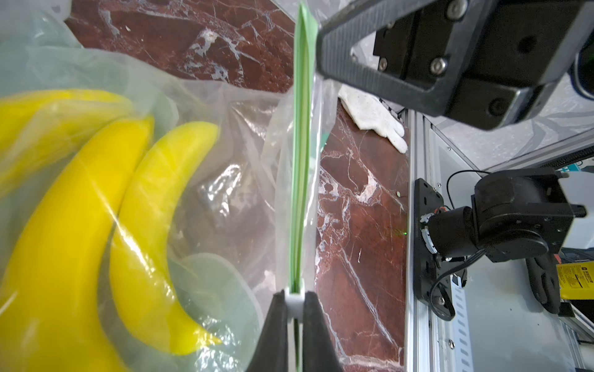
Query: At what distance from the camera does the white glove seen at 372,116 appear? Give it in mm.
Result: Approx. 371 mm
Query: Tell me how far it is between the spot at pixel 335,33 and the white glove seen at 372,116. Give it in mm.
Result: Approx. 315 mm
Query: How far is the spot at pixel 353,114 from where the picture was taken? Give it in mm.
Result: Approx. 354 mm
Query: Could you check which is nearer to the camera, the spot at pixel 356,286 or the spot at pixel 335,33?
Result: The spot at pixel 335,33
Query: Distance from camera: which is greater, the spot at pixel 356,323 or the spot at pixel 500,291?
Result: The spot at pixel 500,291
